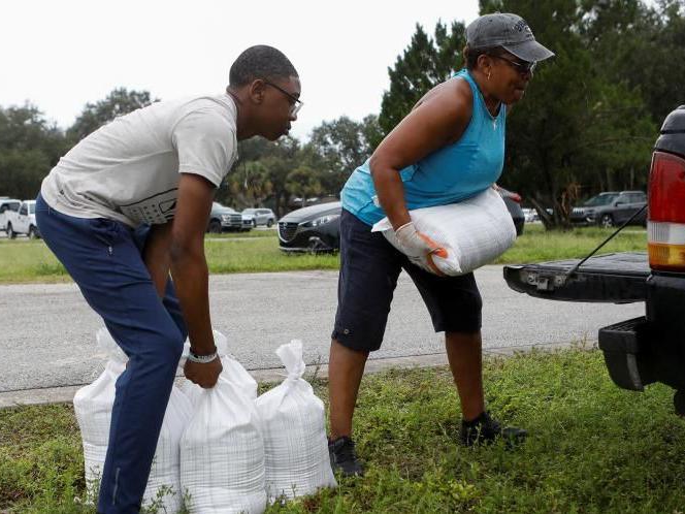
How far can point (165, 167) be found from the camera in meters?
2.59

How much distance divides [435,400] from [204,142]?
2.18 m

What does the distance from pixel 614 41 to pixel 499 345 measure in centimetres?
2708

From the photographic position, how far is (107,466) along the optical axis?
246 centimetres

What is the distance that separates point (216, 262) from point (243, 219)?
2285cm

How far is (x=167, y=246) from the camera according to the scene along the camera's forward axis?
291 cm

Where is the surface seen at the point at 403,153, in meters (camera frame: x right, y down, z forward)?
(0.22, -0.37, 2.98)

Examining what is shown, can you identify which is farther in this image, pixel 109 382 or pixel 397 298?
pixel 397 298

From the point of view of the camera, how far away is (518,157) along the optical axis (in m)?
23.4

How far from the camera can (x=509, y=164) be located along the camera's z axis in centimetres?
2344

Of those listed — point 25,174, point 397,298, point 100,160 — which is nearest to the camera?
point 100,160

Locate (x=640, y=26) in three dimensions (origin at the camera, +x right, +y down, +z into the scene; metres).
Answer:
(13.84, -10.72, 38.76)

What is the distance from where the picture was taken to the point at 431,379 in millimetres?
4640

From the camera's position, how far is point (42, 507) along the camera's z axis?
9.11 ft

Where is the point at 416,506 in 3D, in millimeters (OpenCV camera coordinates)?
(244, 823, 2772)

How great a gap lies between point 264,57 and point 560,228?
23.0 m

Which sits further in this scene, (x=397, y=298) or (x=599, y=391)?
(x=397, y=298)

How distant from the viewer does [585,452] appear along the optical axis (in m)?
3.26

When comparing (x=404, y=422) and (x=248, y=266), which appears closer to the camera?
(x=404, y=422)

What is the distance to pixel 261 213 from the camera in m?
47.5

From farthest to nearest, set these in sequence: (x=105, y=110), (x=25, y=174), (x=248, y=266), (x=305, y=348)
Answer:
(x=105, y=110) → (x=25, y=174) → (x=248, y=266) → (x=305, y=348)

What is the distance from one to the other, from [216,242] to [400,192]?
19198mm

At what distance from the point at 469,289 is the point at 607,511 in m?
1.06
